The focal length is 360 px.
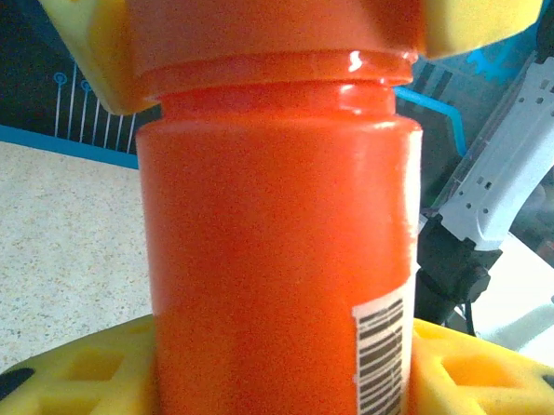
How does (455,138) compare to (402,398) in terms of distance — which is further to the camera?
(455,138)

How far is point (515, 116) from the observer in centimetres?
35.7

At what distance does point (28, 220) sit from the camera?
40.2 centimetres

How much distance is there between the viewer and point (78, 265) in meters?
0.374

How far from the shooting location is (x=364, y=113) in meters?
0.054

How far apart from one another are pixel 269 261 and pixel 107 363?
0.043 metres

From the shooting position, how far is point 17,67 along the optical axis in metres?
0.518

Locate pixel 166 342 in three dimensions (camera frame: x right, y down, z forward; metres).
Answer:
(-0.018, 0.023, 0.061)

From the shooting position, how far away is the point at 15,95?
53.8 cm

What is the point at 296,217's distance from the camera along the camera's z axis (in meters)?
0.049

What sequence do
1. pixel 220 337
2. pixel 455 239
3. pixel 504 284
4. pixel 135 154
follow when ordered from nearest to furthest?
pixel 220 337 < pixel 455 239 < pixel 135 154 < pixel 504 284

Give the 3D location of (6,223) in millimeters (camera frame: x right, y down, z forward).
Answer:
(-290, 17, 386)

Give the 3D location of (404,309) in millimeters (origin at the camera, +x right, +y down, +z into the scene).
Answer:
(21, 17, 60)

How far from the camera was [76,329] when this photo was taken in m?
0.316

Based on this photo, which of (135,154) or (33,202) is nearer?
(33,202)

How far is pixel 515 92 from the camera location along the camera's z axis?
68.3 centimetres

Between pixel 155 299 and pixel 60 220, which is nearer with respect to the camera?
pixel 155 299

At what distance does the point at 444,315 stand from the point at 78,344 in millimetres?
463

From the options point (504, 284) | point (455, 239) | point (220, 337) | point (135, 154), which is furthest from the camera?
point (504, 284)

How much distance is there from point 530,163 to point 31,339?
47.7 cm

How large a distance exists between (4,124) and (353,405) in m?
0.682

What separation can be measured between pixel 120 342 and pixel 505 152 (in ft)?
1.324

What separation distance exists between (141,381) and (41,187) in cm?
48.4
